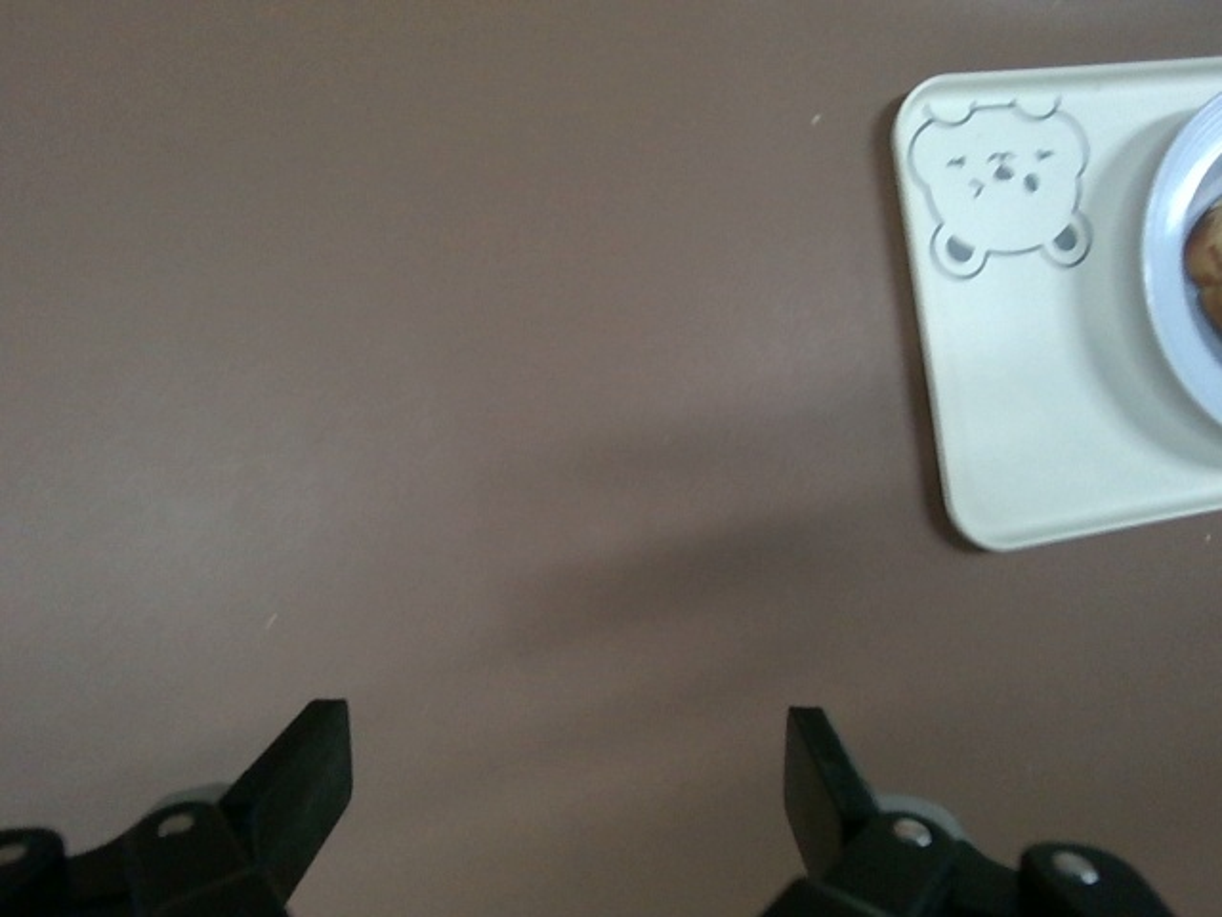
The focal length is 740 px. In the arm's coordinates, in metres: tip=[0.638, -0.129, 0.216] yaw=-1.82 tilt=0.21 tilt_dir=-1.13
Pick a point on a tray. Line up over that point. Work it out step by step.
Tray: pixel (1032, 383)
Where the gripper would land: (530, 607)
Gap right in the image ~ 0.292 m
Gap up in the image ~ 0.117 m
Image right, in the arm's axes = (cos(yaw), sin(yaw)) = (cos(-1.82), sin(-1.82)) = (-0.247, -0.969)
Image up, in the arm's axes = (-sin(yaw), cos(yaw)) = (0.969, -0.247)
Move = gap right * image right + gap up * image up = 0.292 * (-0.247, -0.969) + 0.117 * (0.969, -0.247) = (0.041, -0.312) m
Goal = tip + move = (0.638, -0.129) + (0.041, -0.312) = (0.679, -0.441) m
Length of the move = sqrt(0.041**2 + (-0.312)**2) = 0.315 m
Already lined up (within 0.02 m)? 0.315 >= 0.02, so no
